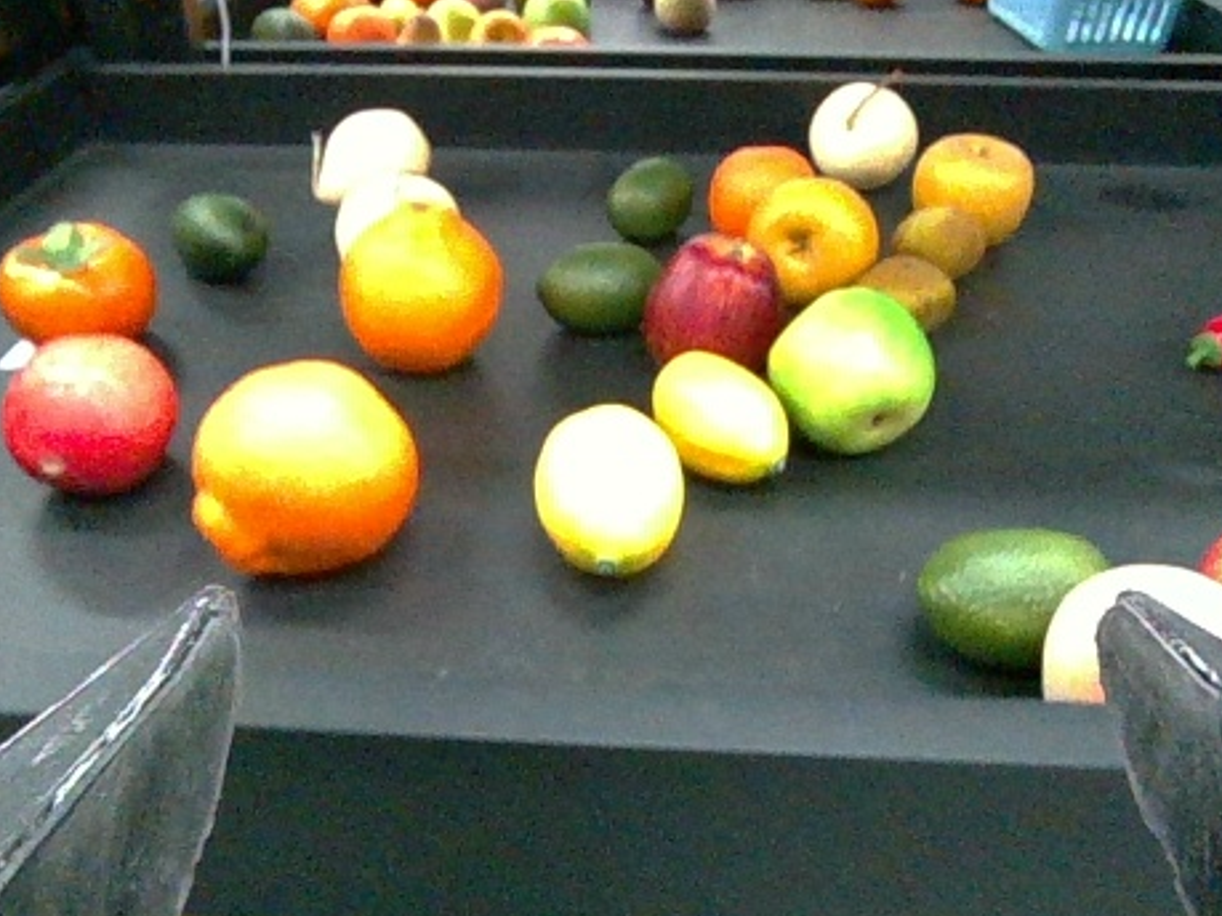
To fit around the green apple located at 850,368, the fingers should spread 8.4 centimeters.
